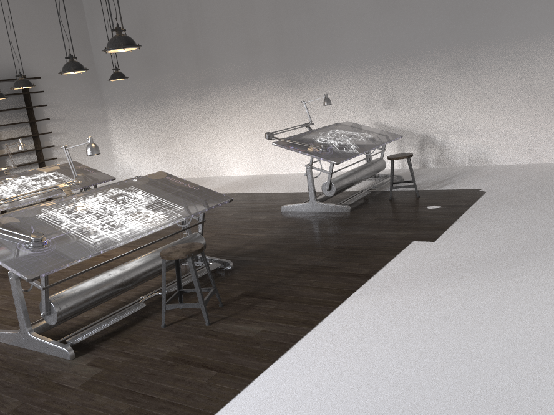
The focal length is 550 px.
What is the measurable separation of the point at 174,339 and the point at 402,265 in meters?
1.92

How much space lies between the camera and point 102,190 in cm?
483

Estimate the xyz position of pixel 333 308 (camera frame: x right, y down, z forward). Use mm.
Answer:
(393, 699, 3879)

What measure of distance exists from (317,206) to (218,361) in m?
3.62

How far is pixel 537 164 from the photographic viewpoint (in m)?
7.66

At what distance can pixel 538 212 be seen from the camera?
5394mm

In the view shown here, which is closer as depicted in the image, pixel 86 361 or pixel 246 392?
pixel 246 392

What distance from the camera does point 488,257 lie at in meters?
4.41

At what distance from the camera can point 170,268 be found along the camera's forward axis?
5.05 m

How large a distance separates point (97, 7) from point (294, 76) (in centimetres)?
513

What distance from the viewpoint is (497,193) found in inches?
251

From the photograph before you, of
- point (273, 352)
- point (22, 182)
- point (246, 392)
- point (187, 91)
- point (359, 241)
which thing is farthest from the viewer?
point (187, 91)

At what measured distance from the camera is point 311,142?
6934 millimetres

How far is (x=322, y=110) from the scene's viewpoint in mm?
9347

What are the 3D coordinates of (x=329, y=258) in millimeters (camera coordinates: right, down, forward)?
(464, 457, 4945)

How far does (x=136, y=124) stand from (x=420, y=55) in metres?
6.42

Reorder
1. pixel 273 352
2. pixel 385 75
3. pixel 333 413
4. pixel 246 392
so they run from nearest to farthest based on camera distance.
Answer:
pixel 333 413, pixel 246 392, pixel 273 352, pixel 385 75

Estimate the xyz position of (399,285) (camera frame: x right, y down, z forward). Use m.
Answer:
(0.91, 0.57, 4.12)

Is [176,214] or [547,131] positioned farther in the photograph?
[547,131]

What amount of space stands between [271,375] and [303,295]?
114cm

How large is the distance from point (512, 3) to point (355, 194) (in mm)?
3373

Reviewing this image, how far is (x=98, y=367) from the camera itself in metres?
3.52

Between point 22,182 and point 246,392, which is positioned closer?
point 246,392
